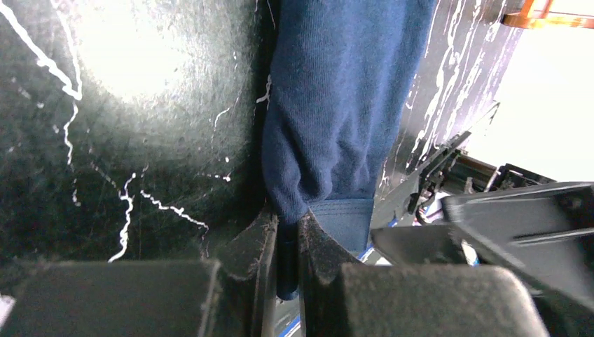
What distance lies between the blue cloth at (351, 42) and the tips of the gripper? Tell me briefly.
Answer: Something like 3.1 in.
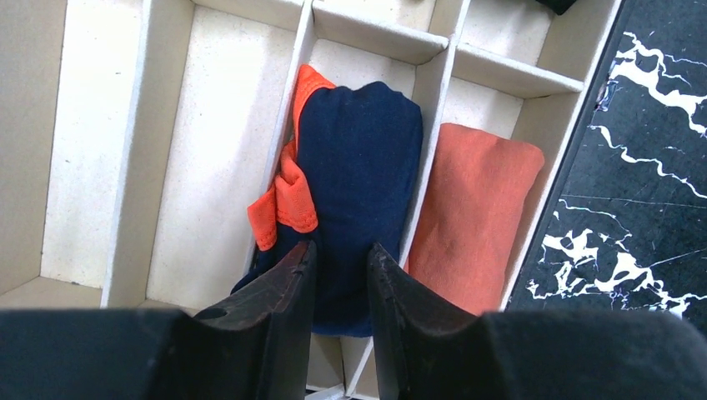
What distance lies between the divided wooden box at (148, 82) and the tips of the gripper? Tell me briefly.
Answer: Something like 4.1 in.
